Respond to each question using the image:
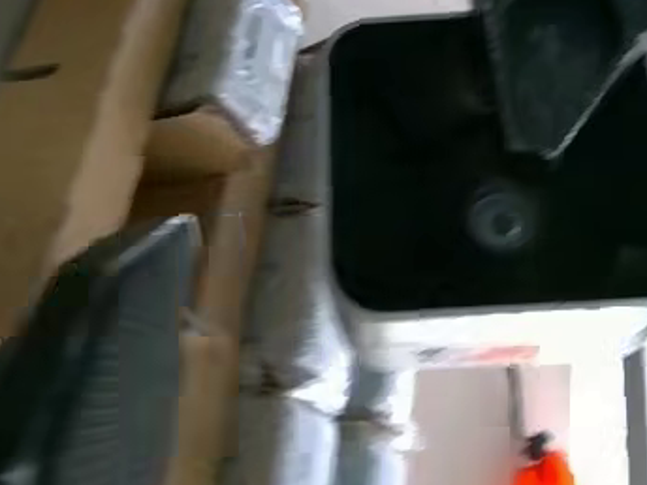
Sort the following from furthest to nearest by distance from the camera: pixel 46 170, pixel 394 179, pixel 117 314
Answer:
pixel 46 170, pixel 394 179, pixel 117 314

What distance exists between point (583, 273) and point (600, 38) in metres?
0.03

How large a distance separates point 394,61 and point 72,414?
2.37 inches

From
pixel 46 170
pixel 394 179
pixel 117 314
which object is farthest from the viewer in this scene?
pixel 46 170

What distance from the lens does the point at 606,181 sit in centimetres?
9.2

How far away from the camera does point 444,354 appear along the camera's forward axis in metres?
0.10

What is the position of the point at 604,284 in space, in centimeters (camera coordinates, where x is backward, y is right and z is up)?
(-8.9, 3.4, -0.5)

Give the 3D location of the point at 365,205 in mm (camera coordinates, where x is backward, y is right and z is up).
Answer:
(-96, 6, 5)

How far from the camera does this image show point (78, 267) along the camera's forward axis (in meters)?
0.08

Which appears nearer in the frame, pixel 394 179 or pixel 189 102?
pixel 394 179

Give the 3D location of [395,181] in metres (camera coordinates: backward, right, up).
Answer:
(-0.097, 0.010, 0.008)

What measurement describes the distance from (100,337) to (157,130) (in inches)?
3.19

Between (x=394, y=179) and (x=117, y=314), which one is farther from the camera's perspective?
(x=394, y=179)

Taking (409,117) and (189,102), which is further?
(189,102)

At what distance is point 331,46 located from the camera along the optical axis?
0.10 metres

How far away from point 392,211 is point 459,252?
0.01 m

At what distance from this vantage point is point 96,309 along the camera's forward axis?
7.2cm

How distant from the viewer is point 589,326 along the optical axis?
0.295ft

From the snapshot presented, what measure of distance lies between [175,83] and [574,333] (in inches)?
3.50

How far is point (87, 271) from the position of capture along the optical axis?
0.254 ft

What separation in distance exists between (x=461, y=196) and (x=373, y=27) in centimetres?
2.6

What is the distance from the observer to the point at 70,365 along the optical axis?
2.57 inches

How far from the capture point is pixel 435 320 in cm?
8.7
